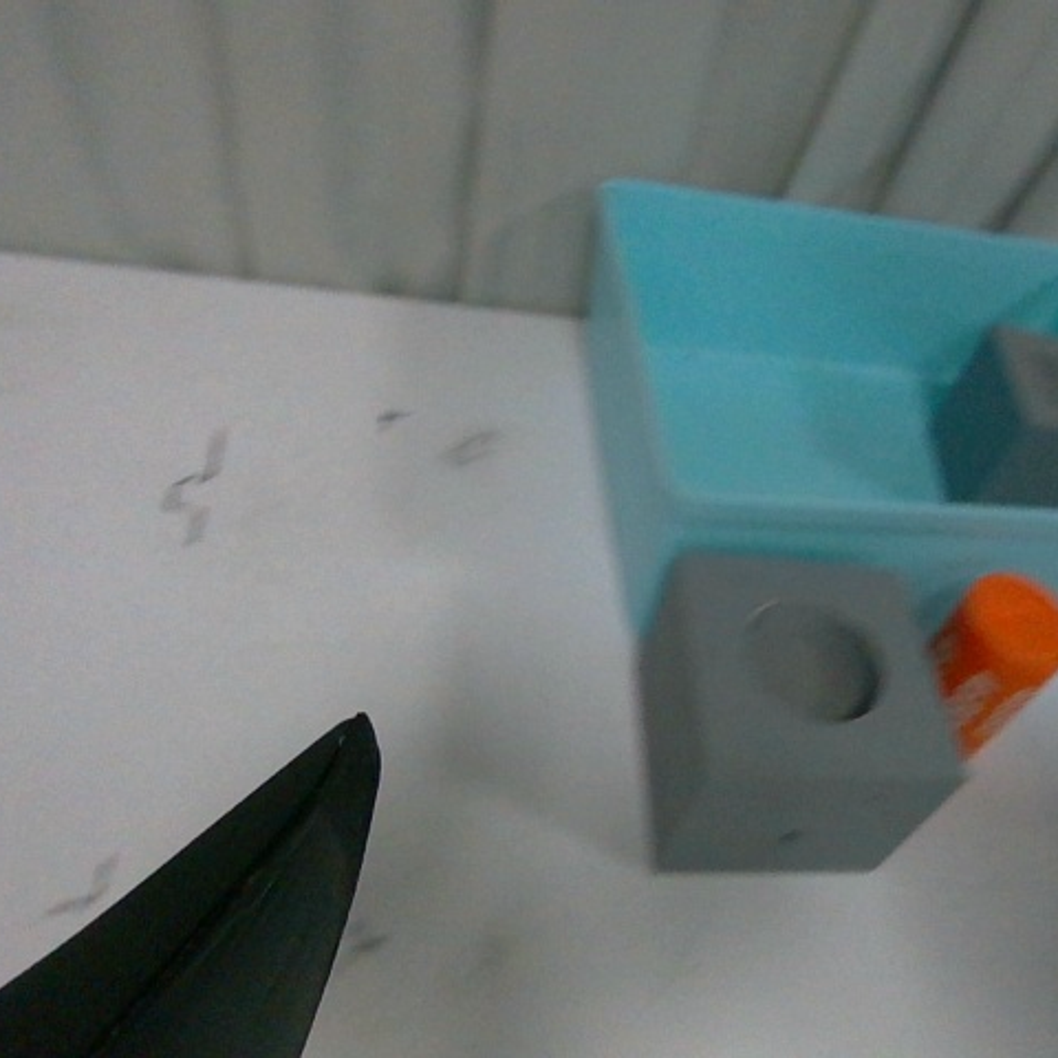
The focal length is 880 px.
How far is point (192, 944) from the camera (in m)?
0.066
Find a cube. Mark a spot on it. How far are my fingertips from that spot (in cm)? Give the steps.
Where the fingertips would meet: at (715, 727), depth ≈ 10.2 cm
Cube: at (799, 732), depth ≈ 28.4 cm
Forward = object depth − fingertip depth = 28.4 − 10.2 = 18.2 cm
Right of the fingertips ≈ 4.3 cm
Down from the fingertips ≈ 4.0 cm
Distance = √(forward² + right² + down²) = √(18.2² + 4.3² + 4.0²) = 19.1 cm
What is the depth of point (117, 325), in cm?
46.2
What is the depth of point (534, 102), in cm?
42.9
